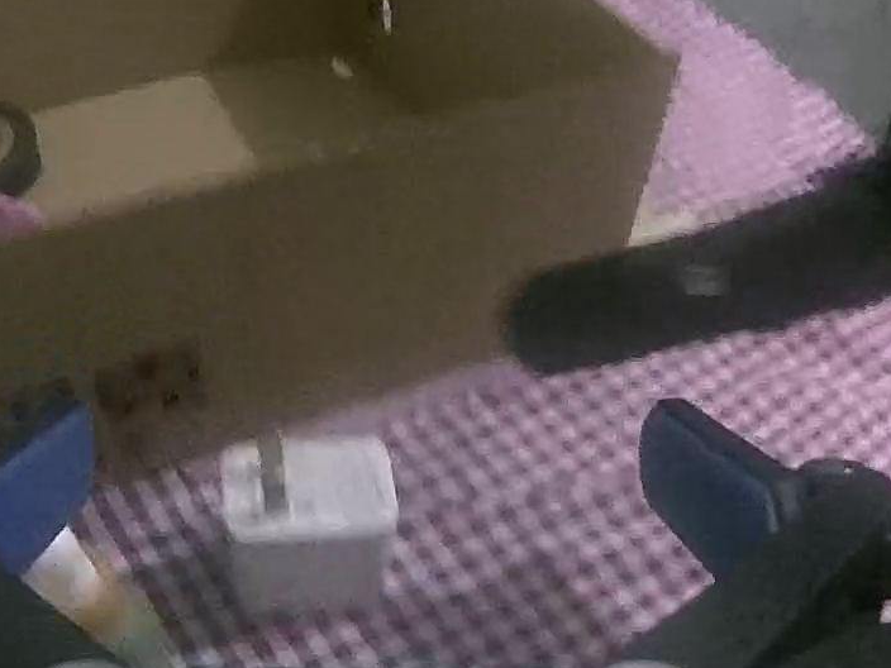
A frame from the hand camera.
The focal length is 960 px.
Query: 7.1 cm of clearance, enough for the white adapter? Yes or no?
Result: Yes
Query: Guess how far the cardboard box at 157,303 is from the lens. Measure in centimeters.
Result: 24.5 cm
